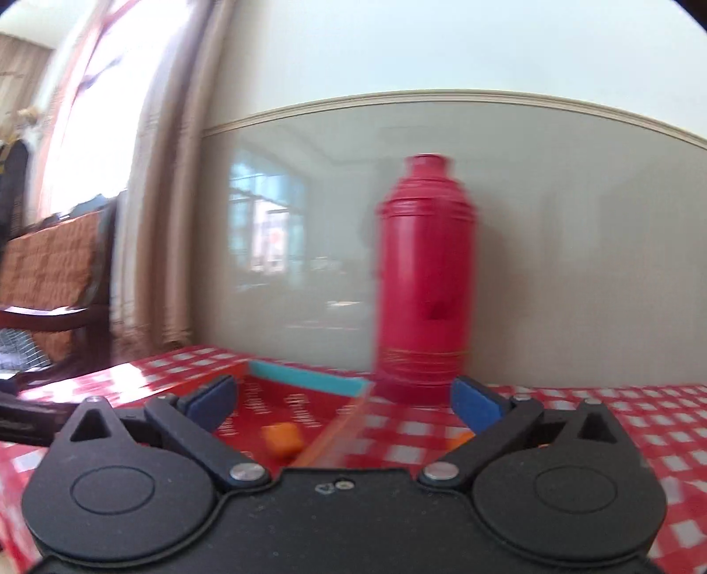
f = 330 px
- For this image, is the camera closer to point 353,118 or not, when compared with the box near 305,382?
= Nope.
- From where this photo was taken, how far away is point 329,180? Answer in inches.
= 25.0
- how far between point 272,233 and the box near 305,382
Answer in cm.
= 39.4
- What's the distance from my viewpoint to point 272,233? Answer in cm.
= 68.3
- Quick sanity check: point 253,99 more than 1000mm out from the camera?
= Nope.
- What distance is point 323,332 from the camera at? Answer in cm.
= 65.2
